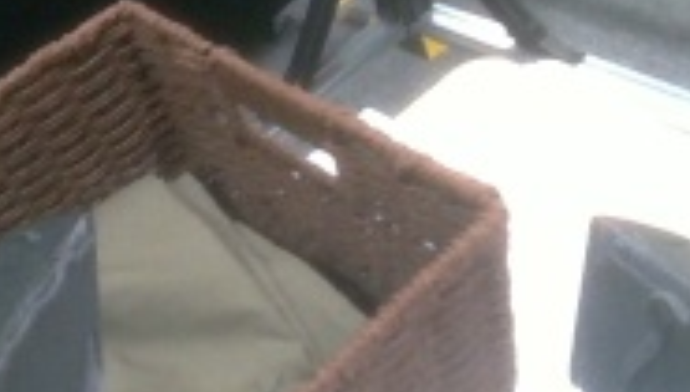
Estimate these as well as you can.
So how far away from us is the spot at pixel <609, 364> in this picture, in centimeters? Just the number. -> 9.4
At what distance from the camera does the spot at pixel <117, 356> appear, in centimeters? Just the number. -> 39.7
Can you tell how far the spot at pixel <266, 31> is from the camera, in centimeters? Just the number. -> 148.0
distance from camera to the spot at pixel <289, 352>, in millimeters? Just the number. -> 375
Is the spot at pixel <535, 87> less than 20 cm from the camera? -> No
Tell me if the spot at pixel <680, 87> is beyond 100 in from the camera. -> No
